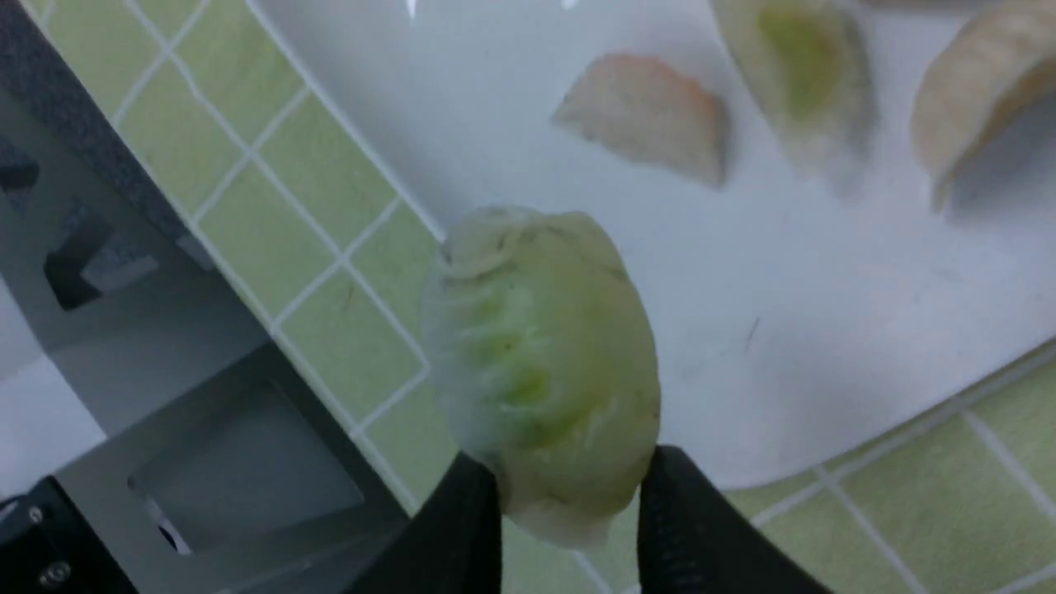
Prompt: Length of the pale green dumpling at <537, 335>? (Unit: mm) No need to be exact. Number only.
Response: 53

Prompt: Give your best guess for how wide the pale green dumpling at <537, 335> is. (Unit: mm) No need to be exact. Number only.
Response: 33

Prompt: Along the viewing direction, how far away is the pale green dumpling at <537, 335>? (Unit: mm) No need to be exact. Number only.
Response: 98

